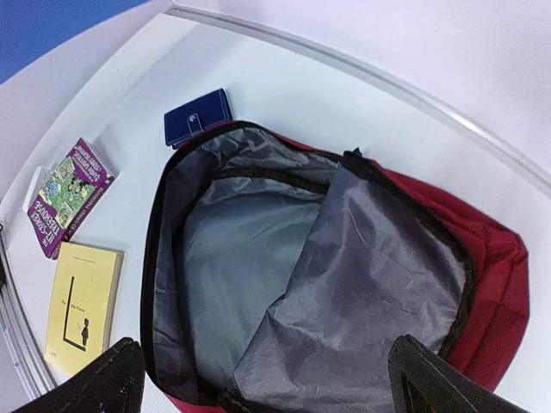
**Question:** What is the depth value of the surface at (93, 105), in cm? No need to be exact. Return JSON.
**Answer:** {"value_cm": 56}

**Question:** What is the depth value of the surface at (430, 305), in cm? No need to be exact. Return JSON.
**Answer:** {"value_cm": 23}

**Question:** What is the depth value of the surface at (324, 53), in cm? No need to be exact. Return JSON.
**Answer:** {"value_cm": 45}

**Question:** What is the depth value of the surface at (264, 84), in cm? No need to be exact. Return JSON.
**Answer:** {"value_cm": 44}

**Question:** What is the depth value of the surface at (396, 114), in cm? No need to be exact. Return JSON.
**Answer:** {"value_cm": 37}

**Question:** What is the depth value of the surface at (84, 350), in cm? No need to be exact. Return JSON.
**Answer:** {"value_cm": 35}

